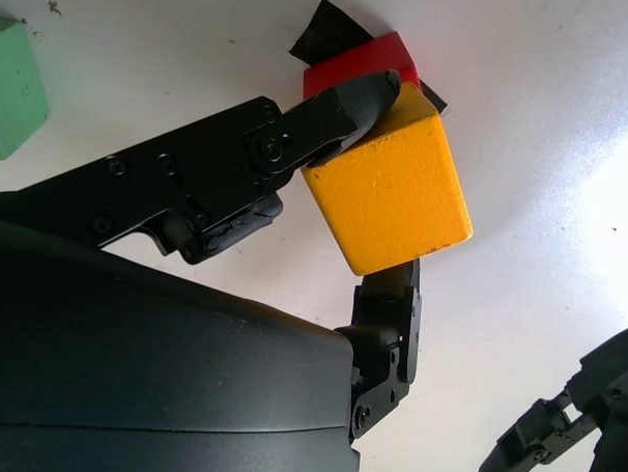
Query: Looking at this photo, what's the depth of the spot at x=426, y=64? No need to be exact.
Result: Approximately 21 centimeters
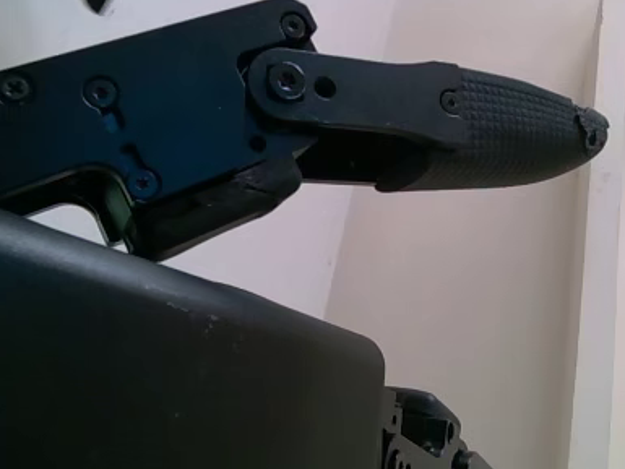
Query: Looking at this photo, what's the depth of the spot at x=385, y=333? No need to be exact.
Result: Approximately 69 centimeters
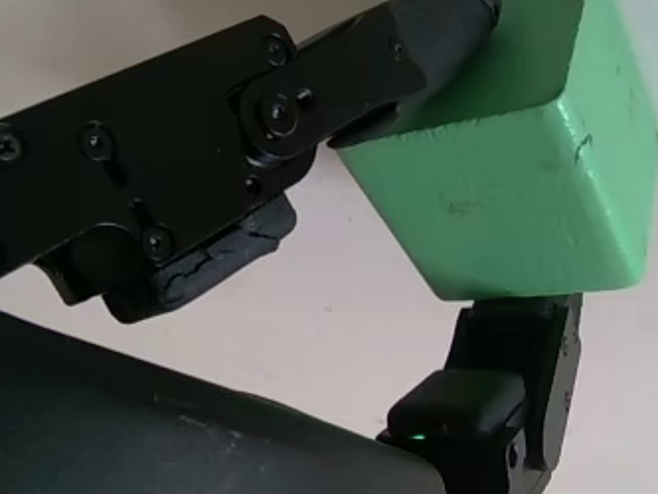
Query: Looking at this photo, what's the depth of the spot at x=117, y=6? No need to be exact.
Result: Approximately 21 centimeters
